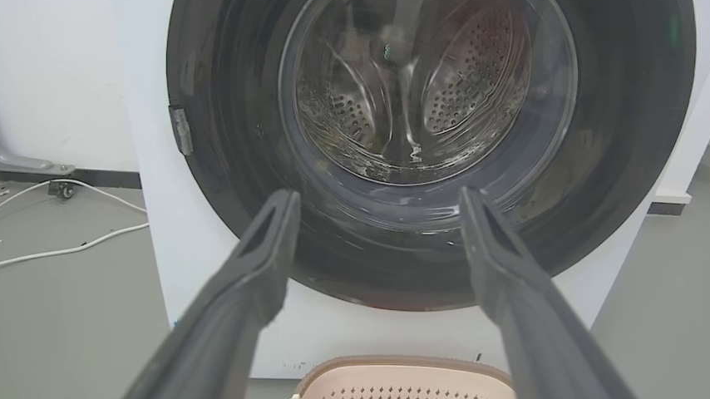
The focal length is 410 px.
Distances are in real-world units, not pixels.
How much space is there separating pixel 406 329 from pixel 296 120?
333mm

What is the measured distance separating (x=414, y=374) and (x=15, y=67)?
1125 millimetres

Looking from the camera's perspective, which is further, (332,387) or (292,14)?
(332,387)

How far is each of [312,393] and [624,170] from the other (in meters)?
0.439

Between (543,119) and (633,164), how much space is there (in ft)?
0.330

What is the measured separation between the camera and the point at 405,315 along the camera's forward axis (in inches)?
22.59

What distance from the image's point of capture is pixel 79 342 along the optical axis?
0.730m

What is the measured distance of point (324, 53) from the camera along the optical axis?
1.402 ft

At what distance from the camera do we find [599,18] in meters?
0.337

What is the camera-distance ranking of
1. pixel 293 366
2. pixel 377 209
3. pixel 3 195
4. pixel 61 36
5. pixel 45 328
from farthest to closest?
pixel 3 195, pixel 61 36, pixel 45 328, pixel 293 366, pixel 377 209

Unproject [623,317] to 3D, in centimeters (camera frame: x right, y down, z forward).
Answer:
(56.4, 25.1, 82.7)

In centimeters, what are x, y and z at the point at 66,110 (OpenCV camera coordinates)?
(-71.4, -22.0, 104.2)

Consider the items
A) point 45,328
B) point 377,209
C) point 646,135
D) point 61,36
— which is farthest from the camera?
point 61,36

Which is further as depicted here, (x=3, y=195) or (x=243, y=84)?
(x=3, y=195)

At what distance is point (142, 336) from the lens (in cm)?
74.6

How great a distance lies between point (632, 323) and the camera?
2.662ft

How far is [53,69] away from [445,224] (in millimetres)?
1020

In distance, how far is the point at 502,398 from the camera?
1.746 ft

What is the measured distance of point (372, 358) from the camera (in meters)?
0.548

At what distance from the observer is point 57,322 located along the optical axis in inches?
30.17

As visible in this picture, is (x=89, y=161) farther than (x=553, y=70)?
Yes

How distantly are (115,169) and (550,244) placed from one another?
43.36 inches

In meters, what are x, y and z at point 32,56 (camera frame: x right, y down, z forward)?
(-0.756, -0.336, 0.972)
